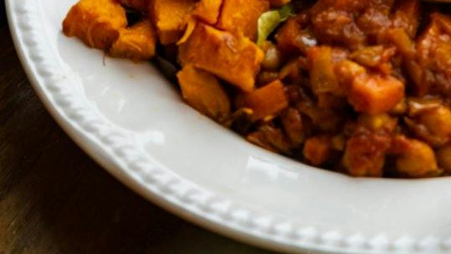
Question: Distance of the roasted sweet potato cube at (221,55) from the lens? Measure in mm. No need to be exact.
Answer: That's 559 millimetres.

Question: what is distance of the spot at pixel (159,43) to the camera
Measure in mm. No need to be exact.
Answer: Maybe 580 millimetres.

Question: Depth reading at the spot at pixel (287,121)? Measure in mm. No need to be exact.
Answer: That's 558 millimetres.

